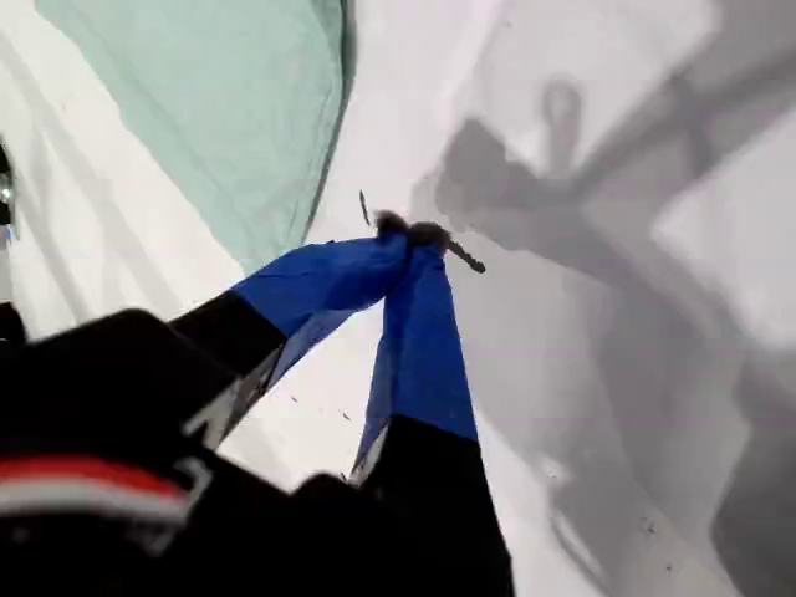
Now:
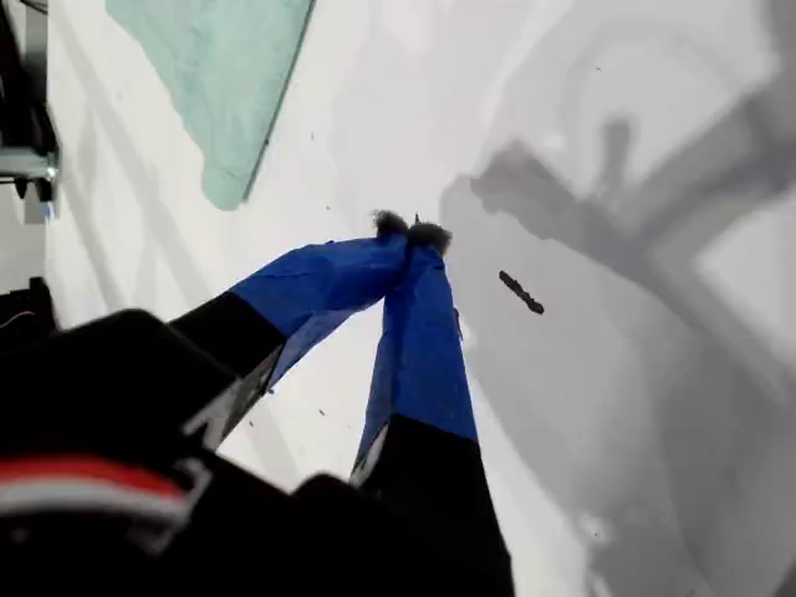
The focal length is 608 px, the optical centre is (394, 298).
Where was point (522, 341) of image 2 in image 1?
[468, 302]
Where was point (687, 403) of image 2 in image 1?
[619, 341]
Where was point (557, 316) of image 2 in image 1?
[496, 274]
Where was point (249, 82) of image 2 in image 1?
[185, 80]
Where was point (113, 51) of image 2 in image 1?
[52, 64]
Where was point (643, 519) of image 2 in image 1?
[594, 456]
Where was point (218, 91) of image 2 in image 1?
[157, 92]
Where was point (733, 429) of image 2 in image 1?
[661, 360]
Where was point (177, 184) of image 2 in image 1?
[129, 190]
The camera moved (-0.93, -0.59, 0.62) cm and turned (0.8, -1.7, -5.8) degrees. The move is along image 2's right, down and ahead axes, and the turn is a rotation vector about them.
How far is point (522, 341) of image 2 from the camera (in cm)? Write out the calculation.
Same point in image 1: (468, 302)
Lens distortion: small
With the camera's turn undone = (468, 302) rotated by (-0.8, 1.7, 5.8) degrees = (485, 319)
Disparity in x = 485 - 522 = -37 px
Pixels from centre = 485 - 394 = 91 px
Depth = (focal length * move right - pixels from centre * move ahead) / disparity = (608 * (-0.93) - 91 * 0.62) / (-37) = (-565.44 - 56.42) / (-37) = -621.86 / (-37) = 16.8 cm
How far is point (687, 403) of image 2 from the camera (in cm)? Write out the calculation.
Same point in image 1: (619, 341)
Lens distortion: small
With the camera's turn undone = (619, 341) rotated by (-0.8, 1.7, 5.8) degrees = (634, 374)
Disparity in x = 634 - 687 = -53 px
Pixels from centre = 634 - 394 = 240 px
Depth = (focal length * move right - pixels from centre * move ahead) / disparity = (608 * (-0.93) - 240 * 0.62) / (-53) = (-565.44 - 148.8) / (-53) = -714.24 / (-53) = 13.5 cm
